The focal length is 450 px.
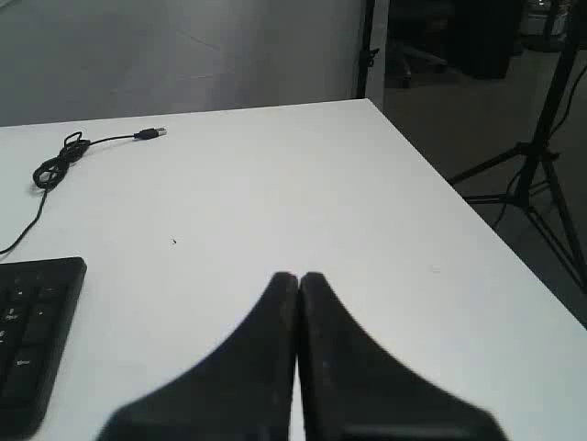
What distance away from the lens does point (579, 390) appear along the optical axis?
0.924ft

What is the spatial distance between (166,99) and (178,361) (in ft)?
2.578

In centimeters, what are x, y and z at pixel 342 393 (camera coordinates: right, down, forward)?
(0.7, 2.6, 6.1)

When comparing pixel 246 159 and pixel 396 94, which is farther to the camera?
pixel 396 94

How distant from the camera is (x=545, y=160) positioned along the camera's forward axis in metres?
1.225

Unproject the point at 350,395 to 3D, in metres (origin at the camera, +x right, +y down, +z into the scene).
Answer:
(0.008, 0.026, 0.060)

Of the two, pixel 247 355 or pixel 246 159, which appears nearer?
pixel 247 355

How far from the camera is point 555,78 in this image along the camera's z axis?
1193mm

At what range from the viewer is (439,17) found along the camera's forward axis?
9.435 feet

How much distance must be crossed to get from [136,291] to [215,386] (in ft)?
1.025

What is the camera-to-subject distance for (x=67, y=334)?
1.033 ft

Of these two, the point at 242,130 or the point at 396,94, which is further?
the point at 396,94

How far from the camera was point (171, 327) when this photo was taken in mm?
323

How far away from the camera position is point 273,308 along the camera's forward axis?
0.093m

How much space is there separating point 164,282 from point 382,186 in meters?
0.244

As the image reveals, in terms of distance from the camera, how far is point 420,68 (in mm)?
3128

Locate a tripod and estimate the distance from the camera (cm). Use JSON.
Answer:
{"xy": [541, 156], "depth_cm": 122.7}

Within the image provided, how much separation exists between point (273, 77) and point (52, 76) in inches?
17.77
